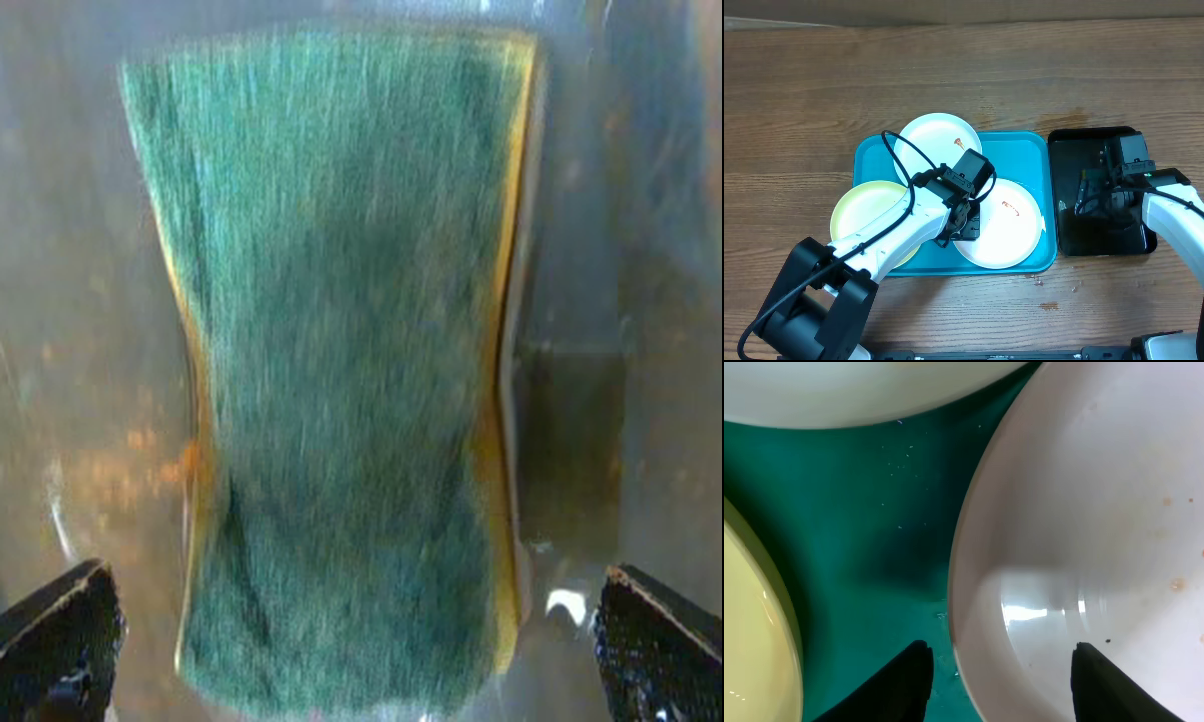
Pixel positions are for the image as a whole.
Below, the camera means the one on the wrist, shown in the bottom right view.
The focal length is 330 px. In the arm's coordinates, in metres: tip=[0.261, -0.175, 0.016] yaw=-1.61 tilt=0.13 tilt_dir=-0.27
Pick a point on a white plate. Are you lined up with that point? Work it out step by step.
White plate: pixel (1161, 512)
Going straight down, the gripper lands at: (998, 629)
Error right in the picture ≈ 0.050 m
Error up in the picture ≈ 0.040 m
Picture right, in the arm's axes = (cos(yaw), sin(yaw)) = (cos(-1.61), sin(-1.61)) = (-0.039, -0.999)
Picture up, in the arm's axes = (-sin(yaw), cos(yaw)) = (0.999, -0.039)
Move = error right · picture right + error up · picture up = 0.050 · (-0.039, -0.999) + 0.040 · (0.999, -0.039) = (0.038, -0.052) m
Target = tip + move = (0.261, -0.175) + (0.038, -0.052) = (0.299, -0.227) m
Distance to move = √(0.038² + (-0.052)²) = 0.064 m
Lined up (within 0.02 m)? 0.064 ≥ 0.02, so no
